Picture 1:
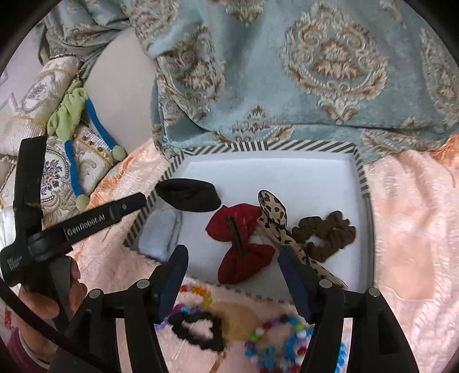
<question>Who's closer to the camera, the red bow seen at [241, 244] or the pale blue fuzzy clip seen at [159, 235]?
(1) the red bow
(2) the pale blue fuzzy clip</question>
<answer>1</answer>
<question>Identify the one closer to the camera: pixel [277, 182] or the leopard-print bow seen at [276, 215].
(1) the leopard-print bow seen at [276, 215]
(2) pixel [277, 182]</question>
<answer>1</answer>
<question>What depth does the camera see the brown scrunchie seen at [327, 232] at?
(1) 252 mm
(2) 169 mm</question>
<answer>2</answer>
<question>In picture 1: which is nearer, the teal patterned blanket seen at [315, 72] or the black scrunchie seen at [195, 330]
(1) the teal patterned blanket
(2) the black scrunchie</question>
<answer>2</answer>
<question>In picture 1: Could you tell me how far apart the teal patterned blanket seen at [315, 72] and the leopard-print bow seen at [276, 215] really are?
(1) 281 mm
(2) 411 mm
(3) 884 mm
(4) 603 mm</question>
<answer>1</answer>
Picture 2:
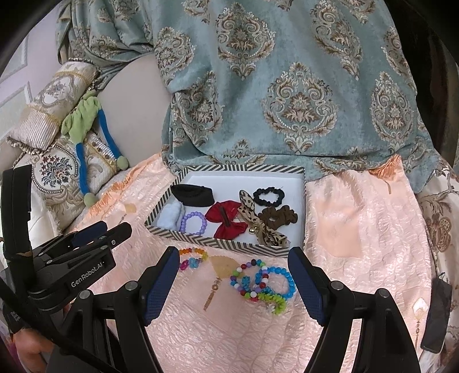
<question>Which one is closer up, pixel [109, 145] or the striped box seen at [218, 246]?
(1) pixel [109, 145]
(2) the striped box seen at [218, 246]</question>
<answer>2</answer>
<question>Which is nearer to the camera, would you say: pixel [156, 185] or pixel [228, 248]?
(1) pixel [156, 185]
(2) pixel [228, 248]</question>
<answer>2</answer>
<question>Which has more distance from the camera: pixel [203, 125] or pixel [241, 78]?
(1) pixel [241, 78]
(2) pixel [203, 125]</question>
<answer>2</answer>
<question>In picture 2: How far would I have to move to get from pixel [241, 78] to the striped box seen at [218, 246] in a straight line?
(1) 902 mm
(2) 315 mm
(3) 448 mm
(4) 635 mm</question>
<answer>3</answer>
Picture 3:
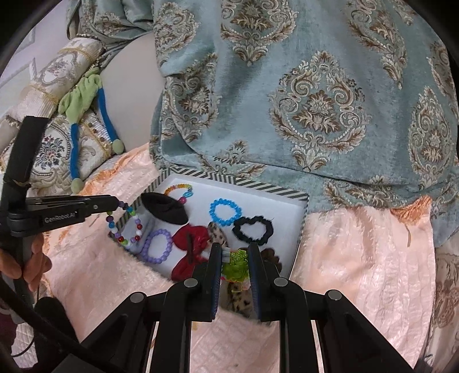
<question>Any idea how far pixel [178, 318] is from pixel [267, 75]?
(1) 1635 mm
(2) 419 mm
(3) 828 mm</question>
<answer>2</answer>
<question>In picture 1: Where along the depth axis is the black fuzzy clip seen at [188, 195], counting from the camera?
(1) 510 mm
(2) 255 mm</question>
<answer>2</answer>
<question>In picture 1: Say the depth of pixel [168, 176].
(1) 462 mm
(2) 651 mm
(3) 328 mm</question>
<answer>3</answer>
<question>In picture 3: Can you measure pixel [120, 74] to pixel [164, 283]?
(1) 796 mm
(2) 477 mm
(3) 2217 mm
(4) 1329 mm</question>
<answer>1</answer>
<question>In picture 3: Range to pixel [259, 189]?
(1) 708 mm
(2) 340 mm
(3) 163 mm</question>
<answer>2</answer>
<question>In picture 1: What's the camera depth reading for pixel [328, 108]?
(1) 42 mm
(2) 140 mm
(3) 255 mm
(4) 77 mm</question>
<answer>3</answer>
